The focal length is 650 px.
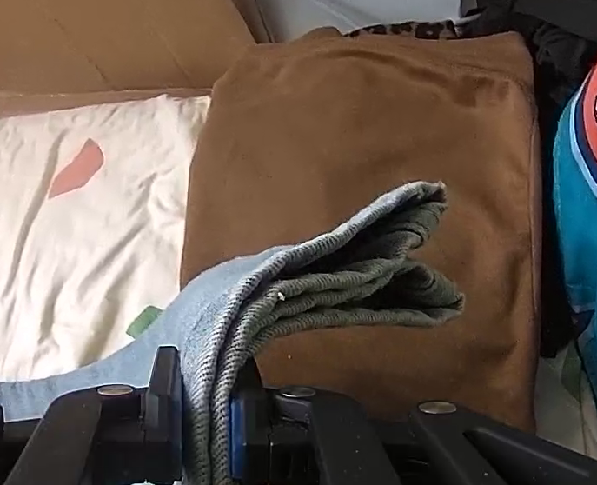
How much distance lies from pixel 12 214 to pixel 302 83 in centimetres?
38.4

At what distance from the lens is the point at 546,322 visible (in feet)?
1.588

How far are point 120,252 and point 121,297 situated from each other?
53 millimetres

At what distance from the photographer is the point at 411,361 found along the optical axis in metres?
0.452

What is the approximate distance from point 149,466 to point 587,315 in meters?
0.446

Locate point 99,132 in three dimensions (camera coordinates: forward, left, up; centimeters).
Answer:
(73.4, 23.2, 12.9)

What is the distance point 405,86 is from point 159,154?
11.66 inches

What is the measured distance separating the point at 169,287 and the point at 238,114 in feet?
0.593

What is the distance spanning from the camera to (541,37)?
503 mm

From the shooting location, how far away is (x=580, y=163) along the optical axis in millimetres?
414

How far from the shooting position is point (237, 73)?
566 mm

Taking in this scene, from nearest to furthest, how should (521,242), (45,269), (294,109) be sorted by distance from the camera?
(521,242) → (294,109) → (45,269)

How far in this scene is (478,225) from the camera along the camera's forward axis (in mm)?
472

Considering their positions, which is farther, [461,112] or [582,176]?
[461,112]

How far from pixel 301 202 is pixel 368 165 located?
2.31 inches

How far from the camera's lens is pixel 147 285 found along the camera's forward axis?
2.006 feet

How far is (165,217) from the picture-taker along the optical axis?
25.59 inches

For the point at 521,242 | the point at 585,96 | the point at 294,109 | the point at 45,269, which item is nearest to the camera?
the point at 585,96

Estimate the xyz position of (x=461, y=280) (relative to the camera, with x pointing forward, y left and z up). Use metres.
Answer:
(0.463, -0.118, -0.028)

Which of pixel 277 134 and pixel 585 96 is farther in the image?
pixel 277 134

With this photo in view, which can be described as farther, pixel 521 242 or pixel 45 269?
pixel 45 269

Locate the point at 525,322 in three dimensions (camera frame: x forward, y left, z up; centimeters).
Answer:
(44.6, -16.3, -5.8)

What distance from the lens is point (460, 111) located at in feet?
1.674
